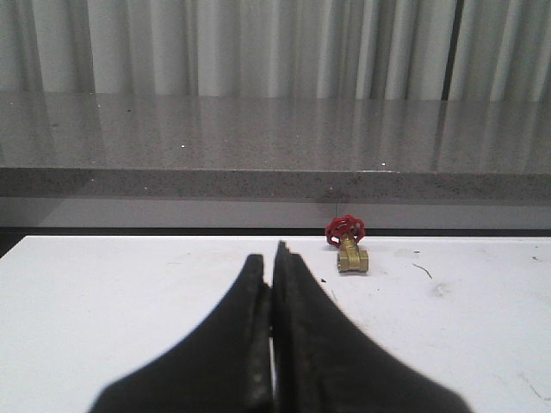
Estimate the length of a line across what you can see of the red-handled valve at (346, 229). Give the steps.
Physical size ≈ 4.9 cm
Endpoints: (325, 234), (363, 226)
Size in the image = sqrt((363 - 325)^2 + (234 - 226)^2) = 39 px
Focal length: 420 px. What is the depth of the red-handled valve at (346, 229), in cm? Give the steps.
Distance from the camera = focal length * physical size / size in the image = 420 * 4.9 / 39 = 52.8 cm
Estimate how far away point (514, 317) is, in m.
0.428
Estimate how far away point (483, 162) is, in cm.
60.1
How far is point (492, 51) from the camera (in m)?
1.137
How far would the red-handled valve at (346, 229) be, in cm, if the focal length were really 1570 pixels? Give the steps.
Distance from the camera = focal length * physical size / size in the image = 1570 * 4.9 / 39 = 197.3 cm
